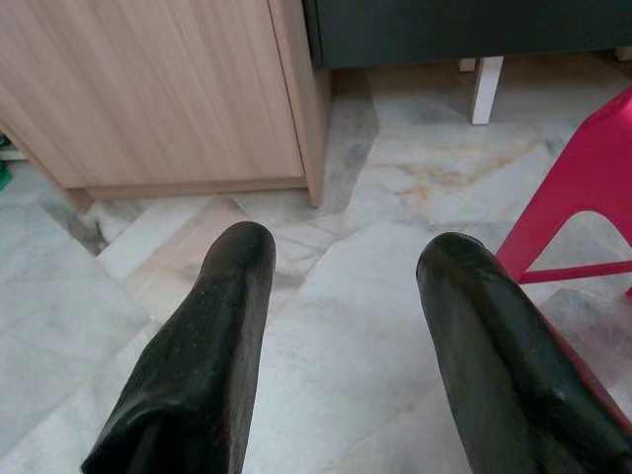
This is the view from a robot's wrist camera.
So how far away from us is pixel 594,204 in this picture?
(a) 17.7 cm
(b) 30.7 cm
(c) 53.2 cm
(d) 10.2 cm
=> (b)
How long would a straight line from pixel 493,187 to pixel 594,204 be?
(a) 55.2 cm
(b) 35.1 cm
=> (a)
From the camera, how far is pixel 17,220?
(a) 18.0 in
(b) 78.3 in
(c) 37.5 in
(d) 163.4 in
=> (c)
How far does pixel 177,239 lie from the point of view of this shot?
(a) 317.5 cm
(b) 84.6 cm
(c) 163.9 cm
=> (b)
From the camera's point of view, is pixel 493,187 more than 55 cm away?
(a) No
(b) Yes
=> (b)
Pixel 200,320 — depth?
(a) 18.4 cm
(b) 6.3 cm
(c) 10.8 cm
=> (b)
